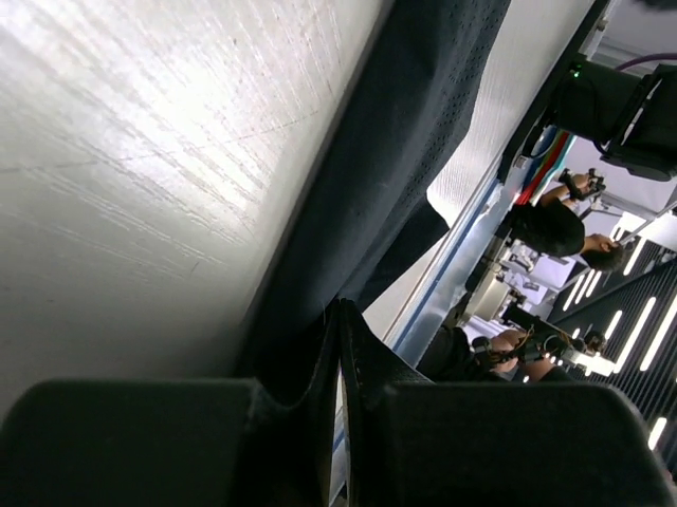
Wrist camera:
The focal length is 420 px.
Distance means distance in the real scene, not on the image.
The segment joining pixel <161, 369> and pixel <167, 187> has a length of 42 millimetres.
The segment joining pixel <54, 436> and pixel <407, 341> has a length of 449 millimetres.
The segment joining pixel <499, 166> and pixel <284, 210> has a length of 355 millimetres.
